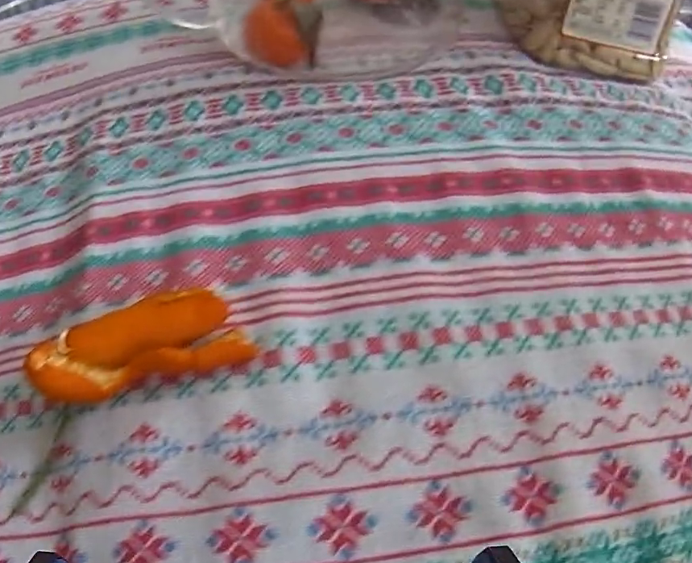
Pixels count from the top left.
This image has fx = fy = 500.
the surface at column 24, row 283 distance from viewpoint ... 19 centimeters
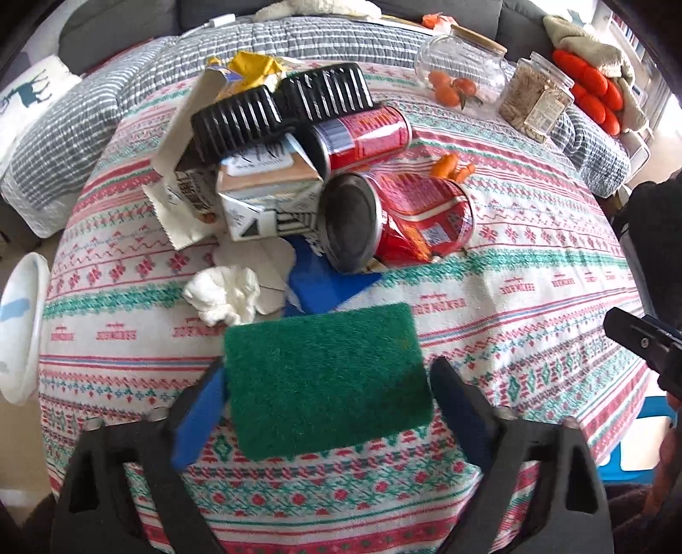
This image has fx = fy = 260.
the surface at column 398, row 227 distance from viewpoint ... 11 centimeters
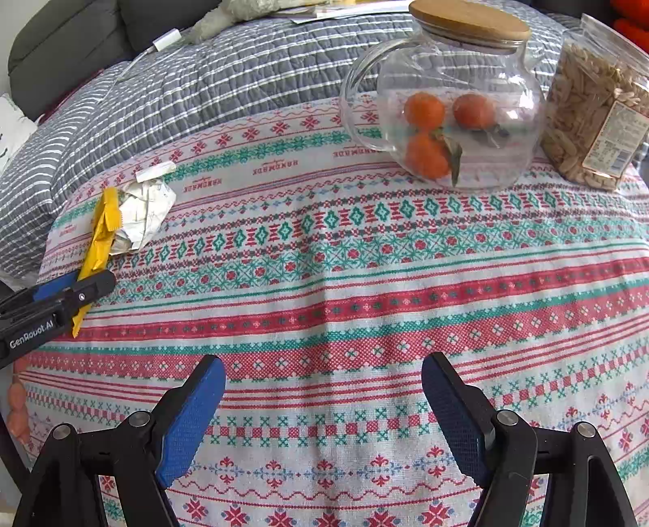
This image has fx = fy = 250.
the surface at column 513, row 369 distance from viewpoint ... 12 centimeters
